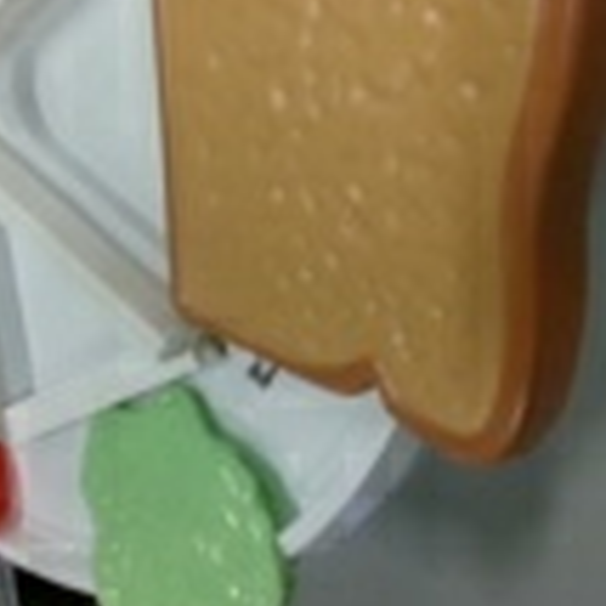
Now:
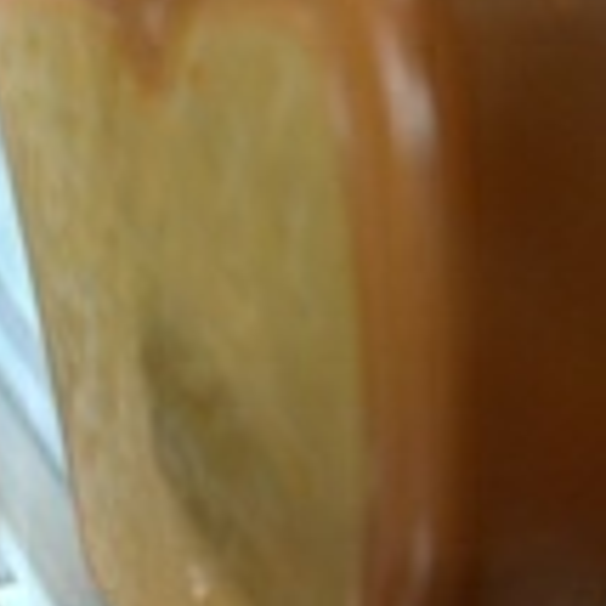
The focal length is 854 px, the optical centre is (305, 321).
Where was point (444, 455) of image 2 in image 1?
[570, 49]
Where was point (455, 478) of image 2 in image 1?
[573, 59]
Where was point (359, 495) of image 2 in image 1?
[522, 85]
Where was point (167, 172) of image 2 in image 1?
out of view
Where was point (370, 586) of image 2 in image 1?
[521, 127]
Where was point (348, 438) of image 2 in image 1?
[519, 61]
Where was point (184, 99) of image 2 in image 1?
out of view
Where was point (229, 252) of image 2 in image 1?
[442, 1]
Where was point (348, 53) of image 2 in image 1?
out of view
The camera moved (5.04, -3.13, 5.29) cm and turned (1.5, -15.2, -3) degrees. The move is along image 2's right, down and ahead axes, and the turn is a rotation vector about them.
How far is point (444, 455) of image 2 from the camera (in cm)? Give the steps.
Same point in image 1: (570, 49)
Lens distortion: small
With the camera's turn undone = (570, 49) rotated by (-1.5, 15.2, 3) degrees = (860, 61)
Parallax in x = 860 − 444 = 416 px
Pixels from centre = 860 − 305 = 555 px
Depth = (focal length × move right − pixels from centre × move ahead) / parallax = (854 × 5.04 − 555 × 5.29) / 416 = (4304.16 − 2935.95) / 416 = 1368.21 / 416 = 3.3 cm
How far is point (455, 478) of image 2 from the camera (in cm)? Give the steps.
Same point in image 1: (573, 59)
Lens distortion: small
With the camera's turn undone = (573, 59) rotated by (-1.5, 15.2, 3) degrees = (863, 73)
Parallax in x = 863 − 455 = 408 px
Pixels from centre = 863 − 305 = 558 px
Depth = (focal length × move right − pixels from centre × move ahead) / parallax = (854 × 5.04 − 558 × 5.29) / 408 = (4304.16 − 2951.82) / 408 = 1352.34 / 408 = 3.3 cm
